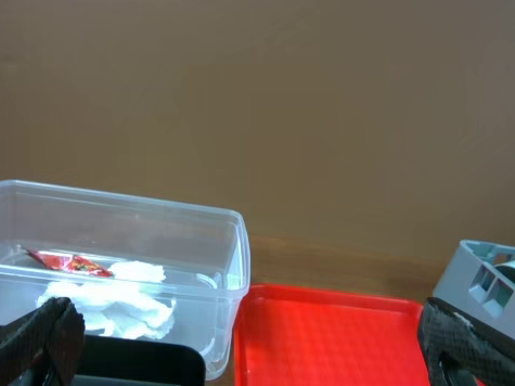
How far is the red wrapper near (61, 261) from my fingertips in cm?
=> Roughly 42.2 cm.
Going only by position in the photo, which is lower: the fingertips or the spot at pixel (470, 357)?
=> The spot at pixel (470, 357).
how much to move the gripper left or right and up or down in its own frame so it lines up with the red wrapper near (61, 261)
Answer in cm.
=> 23.8 cm left; 20.0 cm down.
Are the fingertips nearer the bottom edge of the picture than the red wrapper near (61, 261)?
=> Yes.
